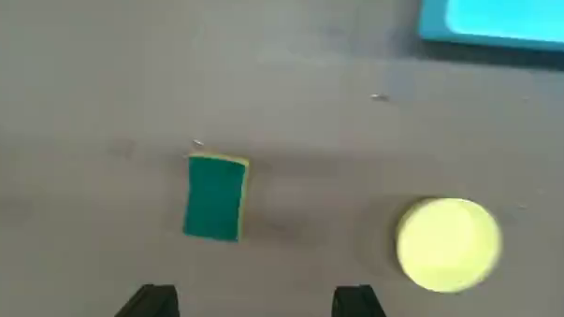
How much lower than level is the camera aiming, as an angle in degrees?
80°
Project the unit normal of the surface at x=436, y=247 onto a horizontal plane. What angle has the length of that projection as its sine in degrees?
8°
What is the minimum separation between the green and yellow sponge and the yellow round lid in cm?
18.7 centimeters
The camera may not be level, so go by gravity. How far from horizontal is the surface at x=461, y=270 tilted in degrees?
50°
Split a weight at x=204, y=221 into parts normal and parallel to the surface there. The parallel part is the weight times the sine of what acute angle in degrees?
2°
